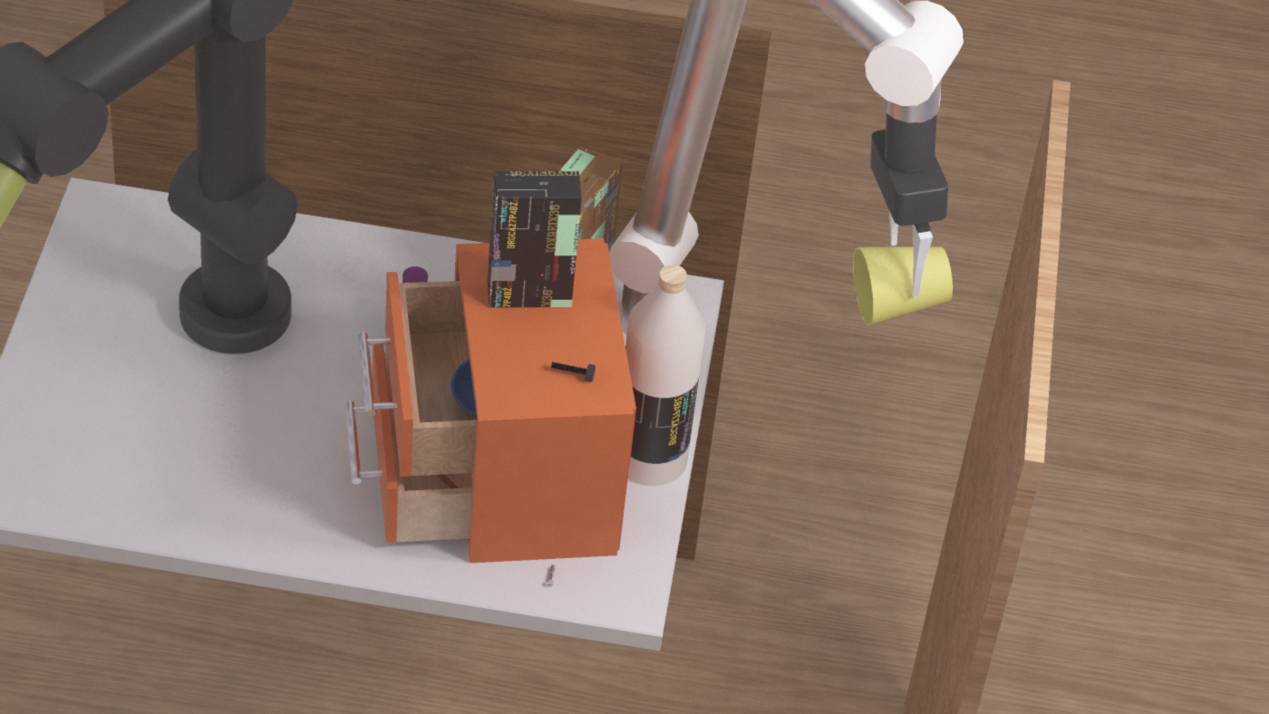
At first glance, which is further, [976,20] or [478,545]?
[976,20]

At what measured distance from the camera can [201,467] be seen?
3589 millimetres

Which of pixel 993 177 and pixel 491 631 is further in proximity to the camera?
pixel 993 177

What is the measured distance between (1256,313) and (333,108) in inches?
69.12

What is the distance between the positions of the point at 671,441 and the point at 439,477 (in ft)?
0.89

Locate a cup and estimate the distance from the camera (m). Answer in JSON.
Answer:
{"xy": [895, 282], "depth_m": 3.459}

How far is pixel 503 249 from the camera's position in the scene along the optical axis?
133.57 inches

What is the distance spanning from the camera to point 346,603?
177.27 inches

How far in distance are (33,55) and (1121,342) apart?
88.12 inches

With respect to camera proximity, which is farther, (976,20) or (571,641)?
(976,20)

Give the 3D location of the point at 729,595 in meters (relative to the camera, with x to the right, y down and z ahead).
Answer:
(0.140, 0.353, 4.568)

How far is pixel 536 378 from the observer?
11.132 feet

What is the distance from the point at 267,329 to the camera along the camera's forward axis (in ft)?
12.14

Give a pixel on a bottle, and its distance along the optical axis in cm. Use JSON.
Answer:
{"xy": [663, 377], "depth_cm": 348.4}

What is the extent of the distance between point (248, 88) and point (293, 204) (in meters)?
0.21

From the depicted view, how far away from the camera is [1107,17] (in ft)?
18.16

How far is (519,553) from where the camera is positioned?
3.52 meters

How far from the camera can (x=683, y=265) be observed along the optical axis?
4.16 meters

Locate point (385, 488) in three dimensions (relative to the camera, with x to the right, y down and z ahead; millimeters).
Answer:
(-280, 148, 3473)
